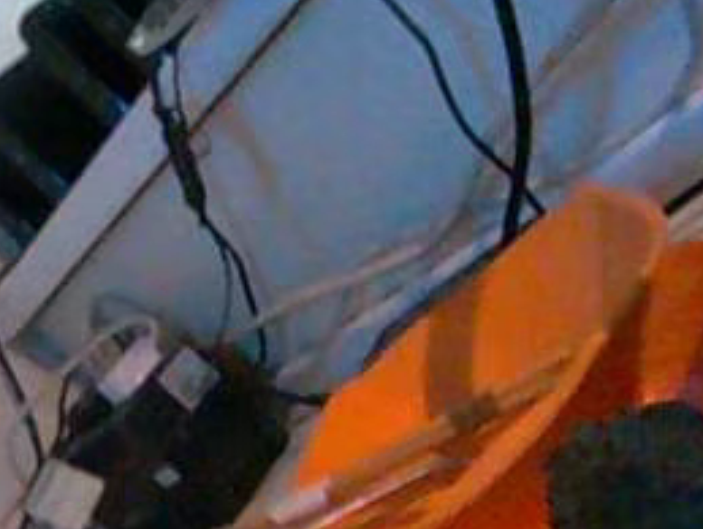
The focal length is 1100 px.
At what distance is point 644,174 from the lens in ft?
1.713

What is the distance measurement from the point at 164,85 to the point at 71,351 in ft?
1.168

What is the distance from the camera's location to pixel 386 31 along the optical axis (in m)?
0.544

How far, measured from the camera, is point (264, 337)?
2.396ft

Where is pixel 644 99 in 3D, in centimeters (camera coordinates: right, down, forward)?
(12.5, -7.2, 51.2)

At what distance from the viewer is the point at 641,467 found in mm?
92

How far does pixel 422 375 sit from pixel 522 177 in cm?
9.6

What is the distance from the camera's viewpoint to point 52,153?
812mm

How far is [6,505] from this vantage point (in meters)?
0.877

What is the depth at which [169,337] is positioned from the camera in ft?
2.640

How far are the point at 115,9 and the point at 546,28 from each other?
0.321 meters

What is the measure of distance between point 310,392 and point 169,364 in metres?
0.113

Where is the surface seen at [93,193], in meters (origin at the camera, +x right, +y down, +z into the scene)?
(-0.185, -0.051, 0.753)

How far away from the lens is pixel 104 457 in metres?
0.734

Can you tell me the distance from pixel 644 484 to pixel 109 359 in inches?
30.23

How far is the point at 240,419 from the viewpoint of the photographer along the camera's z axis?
29.06 inches

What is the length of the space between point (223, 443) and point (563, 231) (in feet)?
1.178

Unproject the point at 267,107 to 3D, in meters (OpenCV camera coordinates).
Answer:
(-0.050, -0.088, 0.611)
